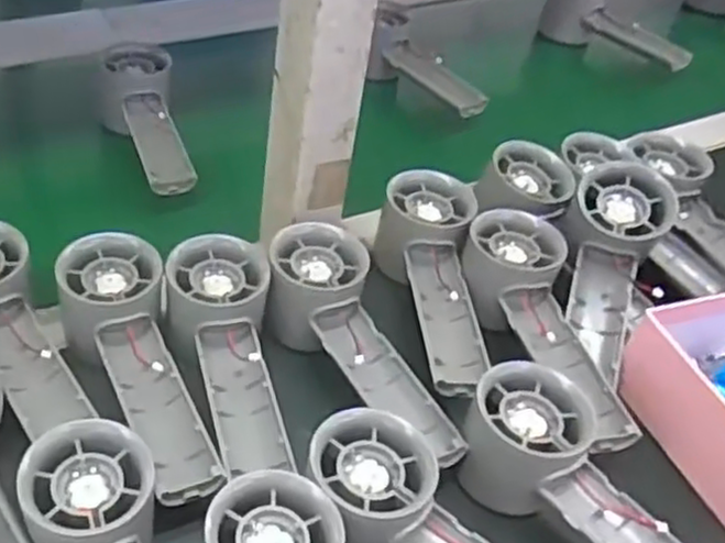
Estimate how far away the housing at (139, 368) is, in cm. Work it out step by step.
Endpoints: (94, 233), (175, 506)
Actual size ≈ 15.2 cm
Apparent size = √((175 - 94)² + (506 - 233)²) = 285 px
Focal length ≈ 790 px
Depth = focal length × actual size / apparent size = 790 × 15.2 / 285 = 42.1 cm
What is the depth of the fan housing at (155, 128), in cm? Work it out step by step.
Endpoints: (126, 43), (160, 195)
Actual size ≈ 11.9 cm
Apparent size = √((160 - 126)² + (195 - 43)²) = 156 px
Depth = focal length × actual size / apparent size = 790 × 11.9 / 156 = 60.3 cm
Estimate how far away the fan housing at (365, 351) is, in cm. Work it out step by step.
Endpoints: (315, 221), (443, 468)
Actual size ≈ 15.4 cm
Apparent size = √((443 - 315)² + (468 - 221)²) = 278 px
Depth = focal length × actual size / apparent size = 790 × 15.4 / 278 = 43.8 cm
